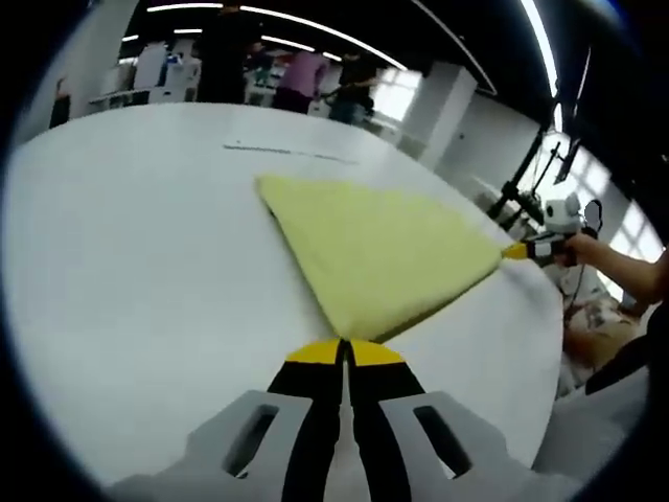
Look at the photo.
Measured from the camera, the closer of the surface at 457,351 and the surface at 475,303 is the surface at 457,351.
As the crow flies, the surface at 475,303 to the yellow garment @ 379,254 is 12.6 centimeters.
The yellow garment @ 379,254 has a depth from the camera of 20.7 centimeters.
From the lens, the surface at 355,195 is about 30.6 centimeters away.
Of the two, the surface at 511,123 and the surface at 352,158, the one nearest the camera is the surface at 352,158.
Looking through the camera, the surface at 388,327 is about 14.6 centimeters away.
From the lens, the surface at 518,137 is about 297.4 centimeters away.
